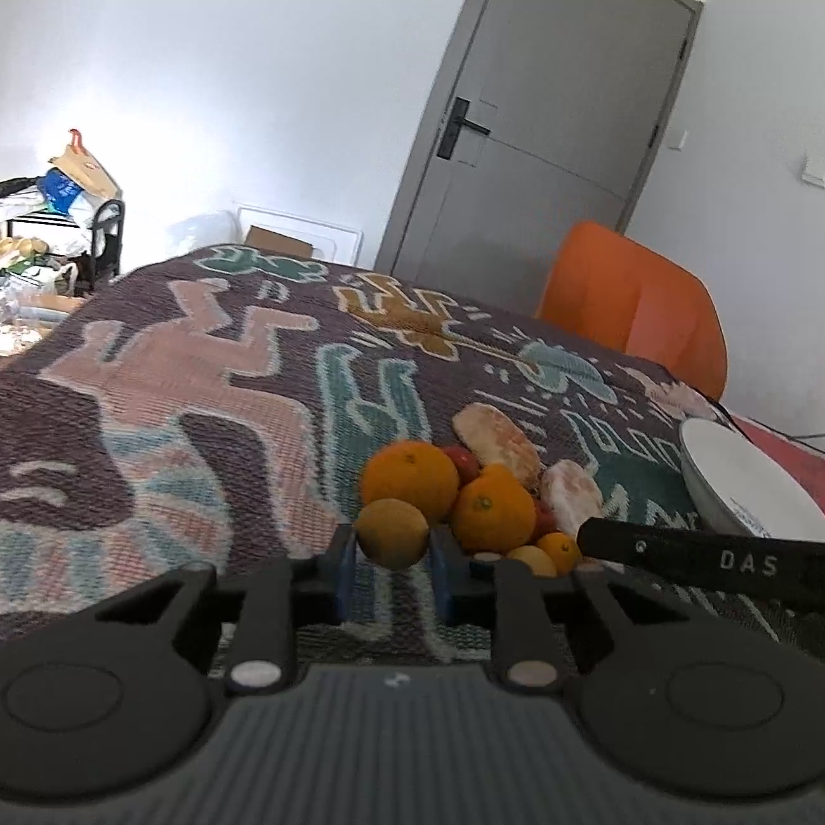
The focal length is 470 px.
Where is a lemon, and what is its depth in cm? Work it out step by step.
Pixel: (392, 532)
Edge pixels: (376, 564), (407, 502)
Apparent size = sqrt((407 - 376)^2 + (564 - 502)^2) = 69 px
Actual size ≈ 2.1 cm
Distance = focal length * actual size / apparent size = 470 * 2.1 / 69 = 14.3 cm
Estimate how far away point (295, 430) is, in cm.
23.7
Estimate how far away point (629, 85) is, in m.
1.271
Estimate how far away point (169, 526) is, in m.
0.165
